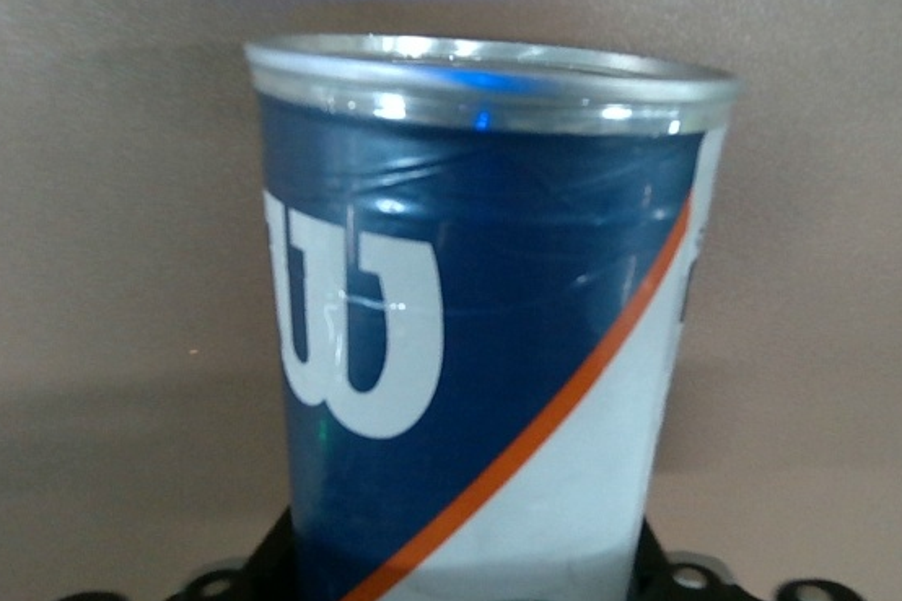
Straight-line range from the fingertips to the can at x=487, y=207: 11cm.
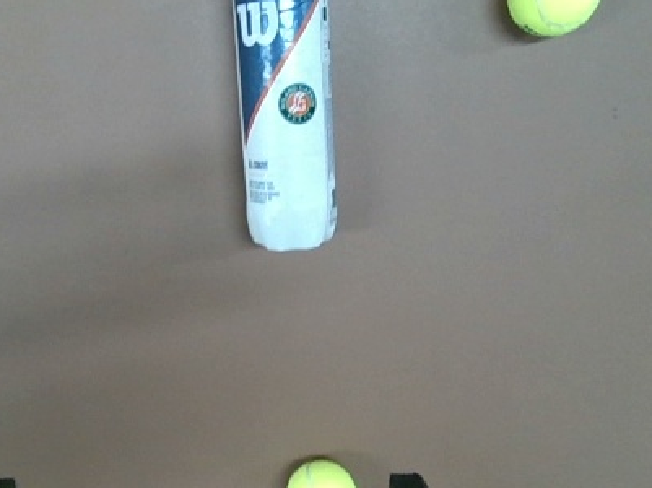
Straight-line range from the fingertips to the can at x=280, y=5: 38cm.
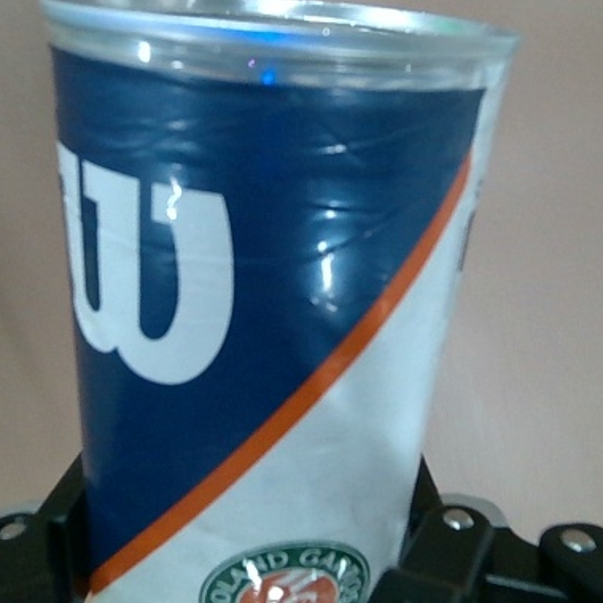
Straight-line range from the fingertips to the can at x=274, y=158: 10cm.
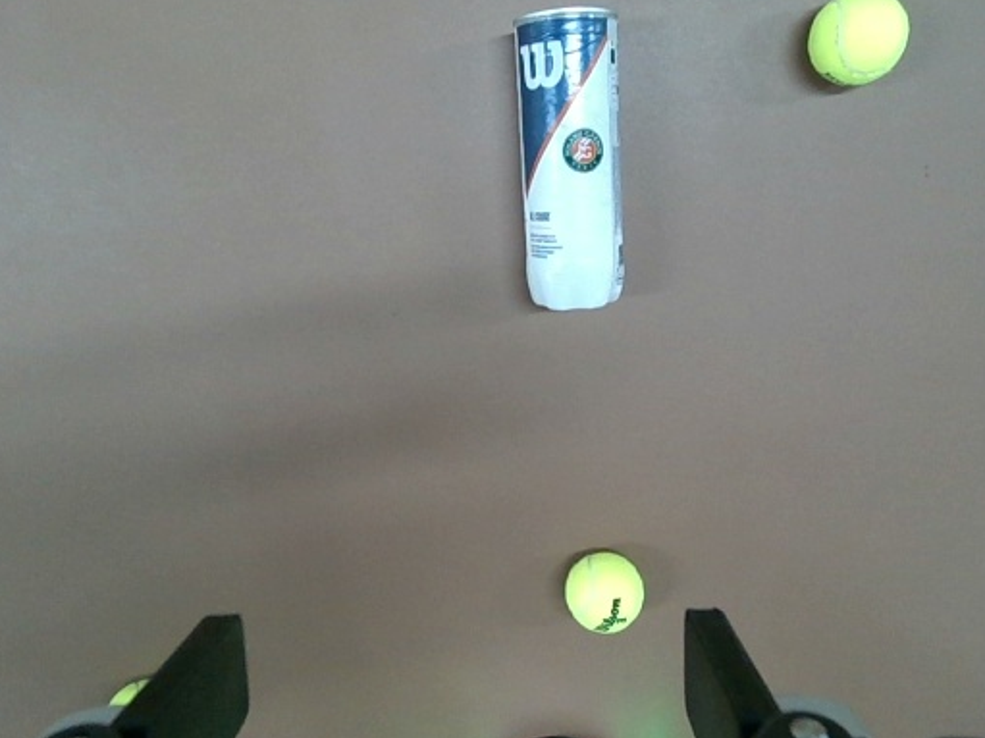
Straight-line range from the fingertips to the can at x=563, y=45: 44cm.
